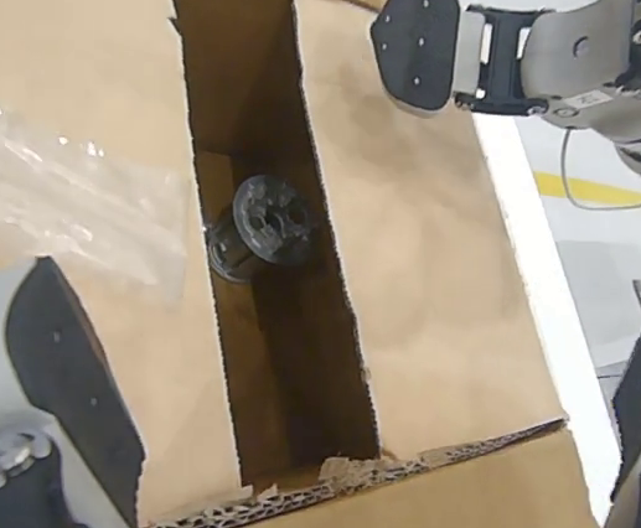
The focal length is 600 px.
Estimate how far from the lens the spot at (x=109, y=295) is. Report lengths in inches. It's about 6.8 inches away.
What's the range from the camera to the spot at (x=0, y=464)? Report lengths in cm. I'd say 7.9 centimetres.
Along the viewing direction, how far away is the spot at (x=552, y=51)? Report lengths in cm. About 25.2 centimetres from the camera.
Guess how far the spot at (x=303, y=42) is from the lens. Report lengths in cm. It's 28.1 centimetres away.
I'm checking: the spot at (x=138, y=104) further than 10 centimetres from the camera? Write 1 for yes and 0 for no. 1
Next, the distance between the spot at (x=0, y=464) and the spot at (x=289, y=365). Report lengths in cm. Straight line: 28.9 centimetres.
